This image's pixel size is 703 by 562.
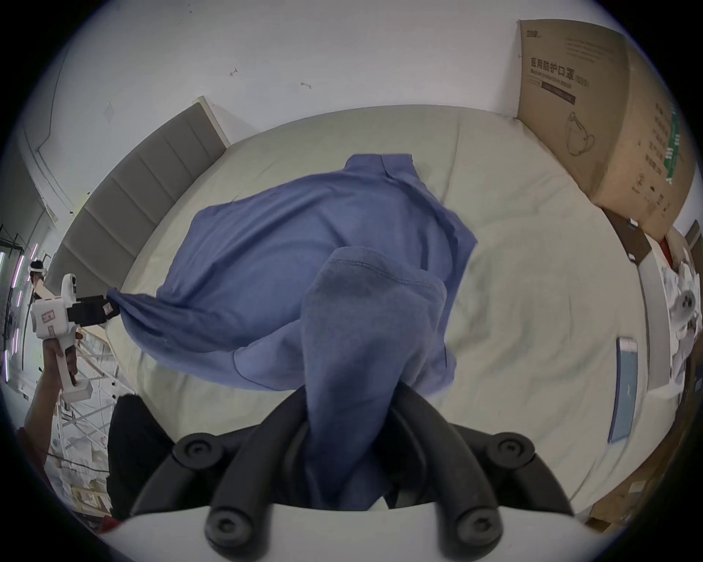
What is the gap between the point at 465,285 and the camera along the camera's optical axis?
228mm

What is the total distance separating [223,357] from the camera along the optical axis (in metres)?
0.220

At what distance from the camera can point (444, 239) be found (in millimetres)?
259

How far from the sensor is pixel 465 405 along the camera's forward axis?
0.545 ft

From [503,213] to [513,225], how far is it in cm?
3.0

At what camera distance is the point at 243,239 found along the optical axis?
341 mm

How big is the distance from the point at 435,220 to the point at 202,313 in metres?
0.392

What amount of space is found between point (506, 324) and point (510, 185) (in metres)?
0.291

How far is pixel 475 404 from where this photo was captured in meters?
0.163

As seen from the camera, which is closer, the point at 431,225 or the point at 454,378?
the point at 454,378

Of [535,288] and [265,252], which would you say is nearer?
[535,288]

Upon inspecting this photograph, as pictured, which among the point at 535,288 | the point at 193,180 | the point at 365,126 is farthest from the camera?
the point at 193,180

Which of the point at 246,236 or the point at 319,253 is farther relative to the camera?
the point at 246,236

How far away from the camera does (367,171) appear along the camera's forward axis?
350 millimetres

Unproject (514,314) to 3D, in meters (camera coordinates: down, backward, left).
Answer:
(0.040, -0.196, -0.193)

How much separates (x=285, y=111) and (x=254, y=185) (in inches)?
25.51

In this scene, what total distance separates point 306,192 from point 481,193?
321mm

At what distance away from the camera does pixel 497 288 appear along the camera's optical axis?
8.52 inches

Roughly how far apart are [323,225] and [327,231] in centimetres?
1.8

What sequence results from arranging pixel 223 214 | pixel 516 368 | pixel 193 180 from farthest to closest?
pixel 193 180 → pixel 223 214 → pixel 516 368

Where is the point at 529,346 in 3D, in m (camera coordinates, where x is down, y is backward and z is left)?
(0.075, -0.174, -0.205)

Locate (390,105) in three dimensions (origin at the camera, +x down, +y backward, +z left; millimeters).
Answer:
(-754, -671, -167)

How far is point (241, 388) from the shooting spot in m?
0.216
